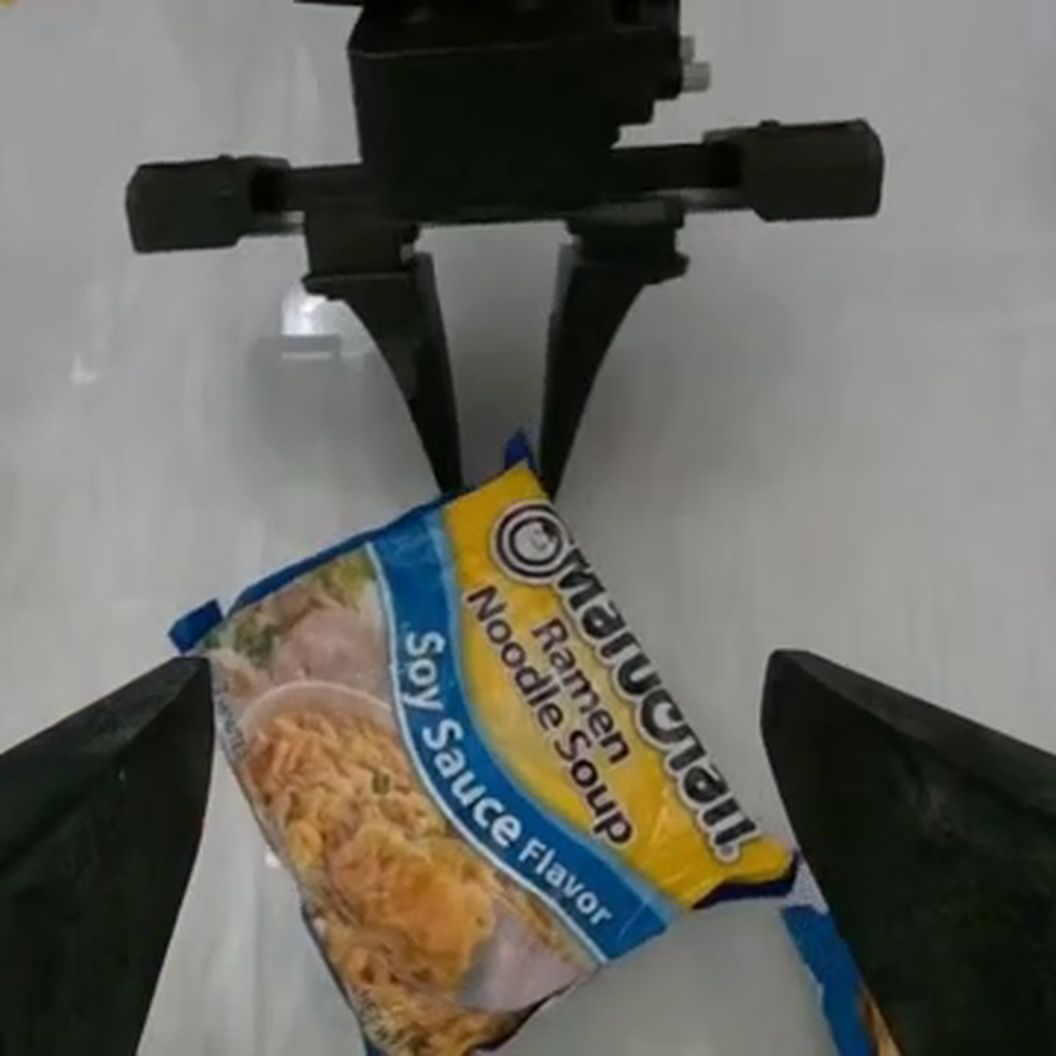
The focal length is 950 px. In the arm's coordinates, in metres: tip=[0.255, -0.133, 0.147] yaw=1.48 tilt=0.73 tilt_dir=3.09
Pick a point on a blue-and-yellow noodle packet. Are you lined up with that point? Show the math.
Blue-and-yellow noodle packet: pixel (500, 808)
Where the gripper would land if it went straight down: (479, 813)
Error right in the image ≈ 0.005 m
Error up in the image ≈ 0.000 m
Image right, in the arm's axes = (cos(yaw), sin(yaw)) = (cos(1.48), sin(1.48)) = (0.091, 0.996)
Image up, in the arm's axes = (-sin(yaw), cos(yaw)) = (-0.996, 0.091)
Move = error right × image right + error up × image up = 0.005 × (0.091, 0.996) + 0.000 × (-0.996, 0.091) = (0.000, 0.005) m
Goal = tip + move = (0.255, -0.133) + (0.000, 0.005) = (0.255, -0.128) m
Distance to move = √(0.000² + 0.005²) = 0.005 m
Lined up (within 0.02 m)? 0.005 < 0.02, so yes
